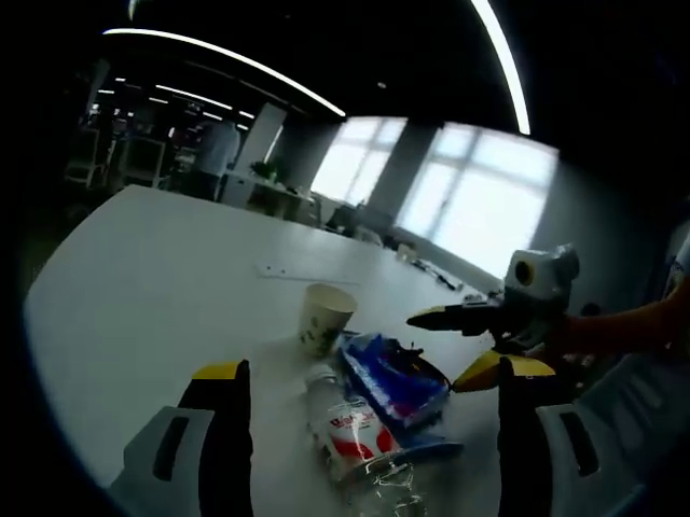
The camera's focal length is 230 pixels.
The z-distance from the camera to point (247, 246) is 0.5 metres.
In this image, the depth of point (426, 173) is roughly 2.9 metres.
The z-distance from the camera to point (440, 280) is 1.4 metres.
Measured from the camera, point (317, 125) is 4.7 metres away.
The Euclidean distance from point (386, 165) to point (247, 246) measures 3.2 metres.
